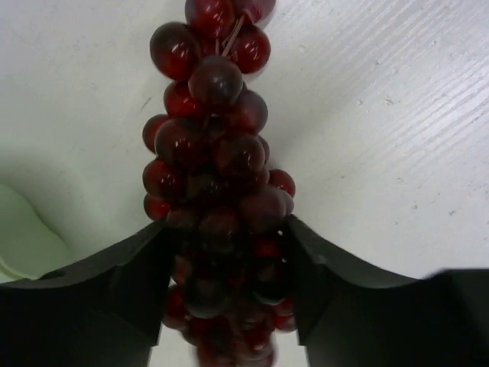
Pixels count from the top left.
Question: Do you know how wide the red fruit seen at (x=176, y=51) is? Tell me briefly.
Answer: I'd say 2.0 cm.

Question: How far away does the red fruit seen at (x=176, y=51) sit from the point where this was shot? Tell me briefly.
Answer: Somewhere near 11.5 cm.

